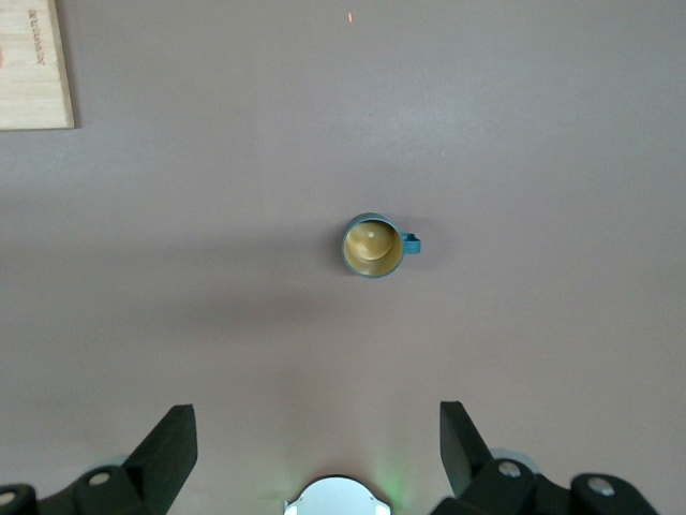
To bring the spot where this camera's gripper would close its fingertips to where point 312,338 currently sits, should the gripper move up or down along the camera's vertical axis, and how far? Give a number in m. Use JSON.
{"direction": "down", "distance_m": 0.070}

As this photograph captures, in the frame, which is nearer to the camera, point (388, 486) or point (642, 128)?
point (642, 128)

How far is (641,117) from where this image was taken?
58.8cm

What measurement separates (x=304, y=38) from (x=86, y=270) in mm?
501

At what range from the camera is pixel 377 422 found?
2.329ft

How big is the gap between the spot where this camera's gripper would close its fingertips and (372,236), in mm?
485

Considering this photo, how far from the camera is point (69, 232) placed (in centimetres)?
65.8

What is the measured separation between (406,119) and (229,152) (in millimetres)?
267

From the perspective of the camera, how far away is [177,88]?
604 millimetres

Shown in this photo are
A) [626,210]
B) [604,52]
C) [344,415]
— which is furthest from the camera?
[344,415]

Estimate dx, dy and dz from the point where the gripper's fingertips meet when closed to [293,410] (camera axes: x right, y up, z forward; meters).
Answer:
(-0.080, -0.200, 0.548)

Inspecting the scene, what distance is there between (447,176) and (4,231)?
2.316ft

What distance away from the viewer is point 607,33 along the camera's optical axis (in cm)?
56.7

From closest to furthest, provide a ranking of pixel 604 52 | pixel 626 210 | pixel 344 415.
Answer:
pixel 604 52 < pixel 626 210 < pixel 344 415

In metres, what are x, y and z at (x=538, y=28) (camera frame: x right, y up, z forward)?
(0.267, 0.319, 0.568)

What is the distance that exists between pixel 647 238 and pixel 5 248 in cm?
101.2

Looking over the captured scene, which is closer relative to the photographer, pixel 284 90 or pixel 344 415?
pixel 284 90

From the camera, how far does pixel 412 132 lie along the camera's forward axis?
605mm

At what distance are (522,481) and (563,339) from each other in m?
0.647

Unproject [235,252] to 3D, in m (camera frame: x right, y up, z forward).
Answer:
(-0.174, 0.010, 0.655)

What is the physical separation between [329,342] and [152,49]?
0.515m

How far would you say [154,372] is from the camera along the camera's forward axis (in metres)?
0.706

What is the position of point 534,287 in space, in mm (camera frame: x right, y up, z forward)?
(296, -44, 648)

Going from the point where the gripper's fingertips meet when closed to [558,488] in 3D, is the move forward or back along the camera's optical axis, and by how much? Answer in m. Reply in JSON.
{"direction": "back", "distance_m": 0.060}

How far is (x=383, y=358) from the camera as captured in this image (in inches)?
26.93

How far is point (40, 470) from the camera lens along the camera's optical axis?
76.0cm

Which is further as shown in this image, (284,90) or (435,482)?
(435,482)
